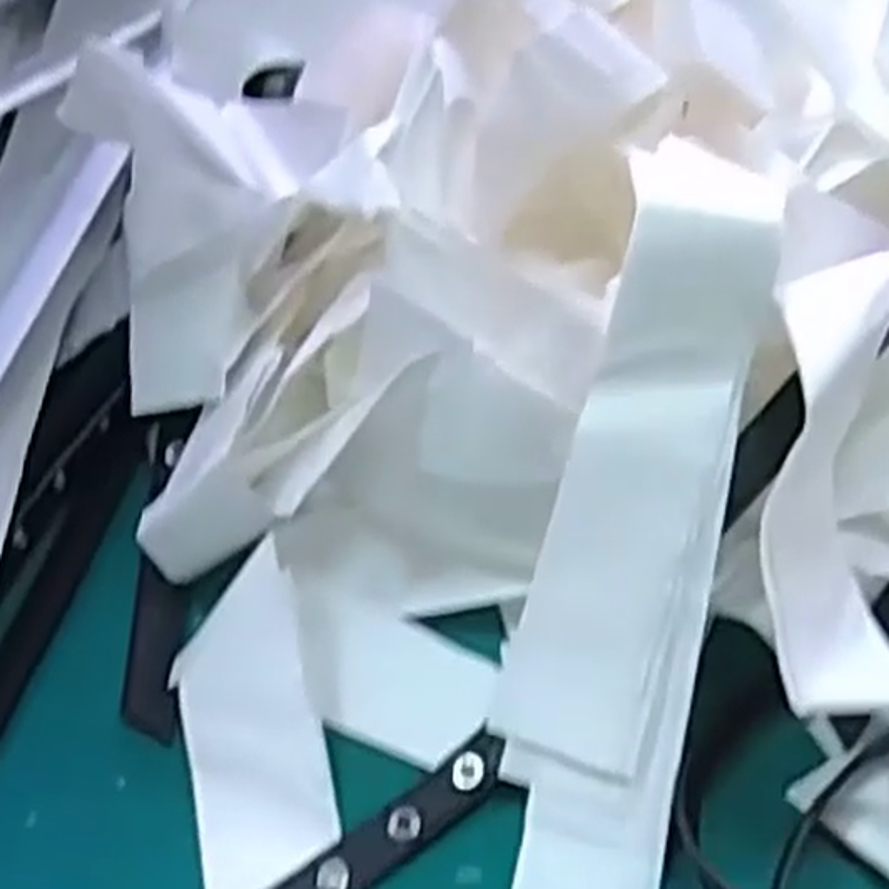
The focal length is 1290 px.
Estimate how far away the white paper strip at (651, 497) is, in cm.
43.5
